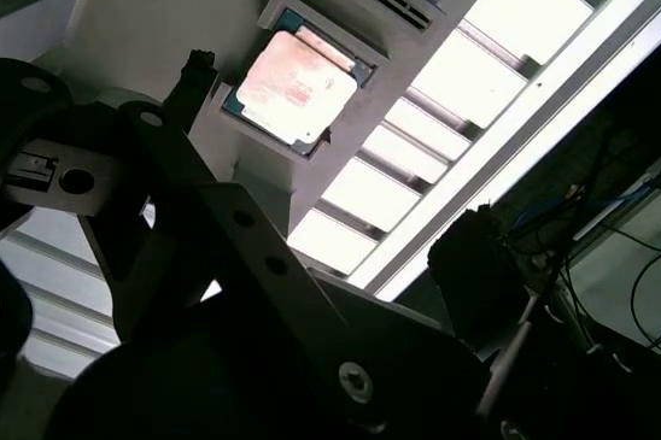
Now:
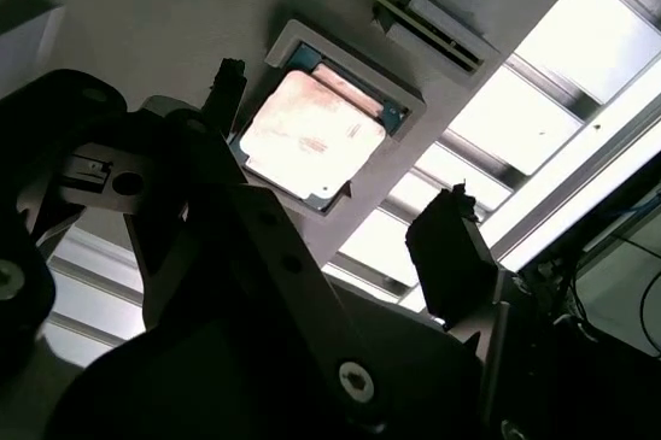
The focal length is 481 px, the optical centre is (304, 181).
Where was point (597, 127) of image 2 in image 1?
[539, 85]
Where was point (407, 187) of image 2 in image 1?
[379, 138]
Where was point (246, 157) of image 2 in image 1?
[242, 106]
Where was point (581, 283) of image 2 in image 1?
[574, 273]
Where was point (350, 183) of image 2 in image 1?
[329, 131]
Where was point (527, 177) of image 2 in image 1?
[483, 130]
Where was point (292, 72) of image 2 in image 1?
[279, 33]
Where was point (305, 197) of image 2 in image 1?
[292, 142]
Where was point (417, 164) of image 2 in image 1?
[387, 117]
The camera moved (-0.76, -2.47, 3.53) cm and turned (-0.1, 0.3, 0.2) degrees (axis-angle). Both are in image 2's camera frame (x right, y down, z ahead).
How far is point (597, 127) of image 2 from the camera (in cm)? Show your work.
Match in image 1: (539, 85)
Lens distortion: small
With the camera's turn undone = (539, 85) rotated by (0.1, -0.3, -0.2) degrees = (536, 84)
Parallax in x = 536 - 597 = -61 px
Pixels from centre = 536 - 304 = 232 px
Depth = (focal length * move right - pixels from centre * move ahead) / parallax = (481 * (-0.76) - 232 * 3.53) / (-61) = (-365.56 - 818.96) / (-61) = -1184.52 / (-61) = 19.4 cm
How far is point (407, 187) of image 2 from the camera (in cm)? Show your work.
Match in image 1: (379, 138)
Lens distortion: small
With the camera's turn undone = (379, 138) rotated by (0.1, -0.3, -0.2) degrees = (376, 137)
Parallax in y = 137 - 187 = -50 px
Pixels from centre = 137 - 181 = -44 px
Depth = (focal length * move down - pixels from centre * move ahead) / parallax = (481 * (-2.47) - (-44) * 3.53) / (-50) = (-1188.07 - (-155.32)) / (-50) = -1032.75 / (-50) = 20.7 cm
